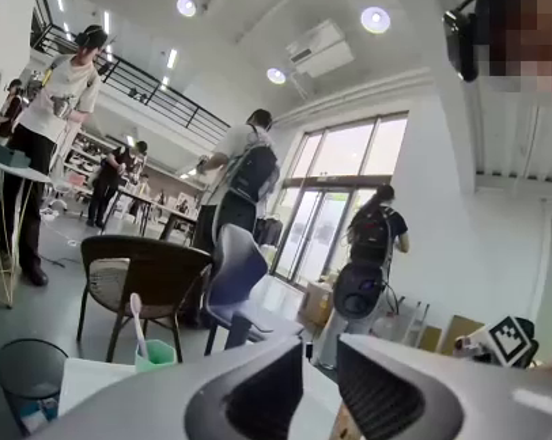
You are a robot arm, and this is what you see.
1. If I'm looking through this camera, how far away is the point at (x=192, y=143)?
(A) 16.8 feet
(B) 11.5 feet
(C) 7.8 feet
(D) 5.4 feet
(A)
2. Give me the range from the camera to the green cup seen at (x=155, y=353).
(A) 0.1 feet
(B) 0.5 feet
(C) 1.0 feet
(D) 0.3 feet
(C)
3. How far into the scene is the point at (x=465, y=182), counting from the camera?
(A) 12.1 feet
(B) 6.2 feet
(B)
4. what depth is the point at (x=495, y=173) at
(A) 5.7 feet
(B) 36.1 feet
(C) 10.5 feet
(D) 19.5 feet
(A)
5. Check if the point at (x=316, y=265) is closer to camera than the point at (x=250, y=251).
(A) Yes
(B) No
(B)
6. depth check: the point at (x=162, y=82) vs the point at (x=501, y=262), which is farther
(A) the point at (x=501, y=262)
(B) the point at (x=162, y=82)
(B)
